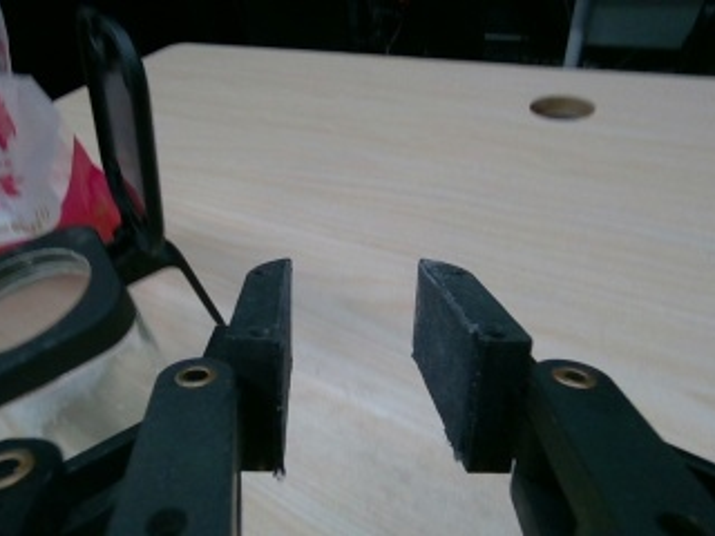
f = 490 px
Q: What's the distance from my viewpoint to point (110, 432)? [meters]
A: 0.211 meters.
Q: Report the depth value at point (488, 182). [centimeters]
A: 34.4 centimeters.
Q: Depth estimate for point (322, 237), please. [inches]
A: 12.3 inches.
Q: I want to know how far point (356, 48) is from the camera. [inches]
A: 66.4 inches.
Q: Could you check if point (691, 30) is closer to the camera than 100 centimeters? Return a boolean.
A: False
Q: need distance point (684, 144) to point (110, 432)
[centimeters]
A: 40.4 centimeters.
